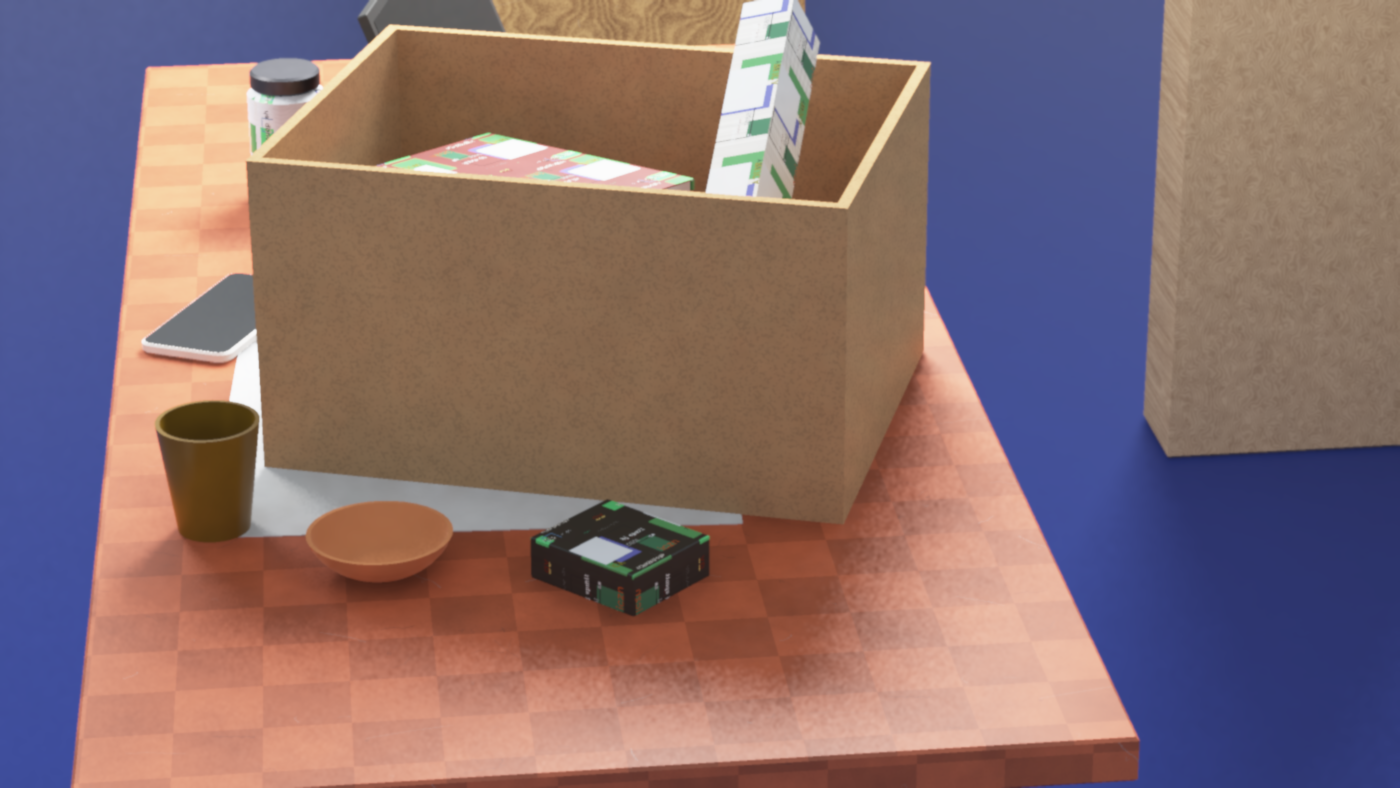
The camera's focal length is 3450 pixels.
the phone at 210,324 vs the cup at 210,466 farther: the phone
depth at the bowl at 379,539: 2.22 m
which farther the box at 765,102 or the point at 98,455: the point at 98,455
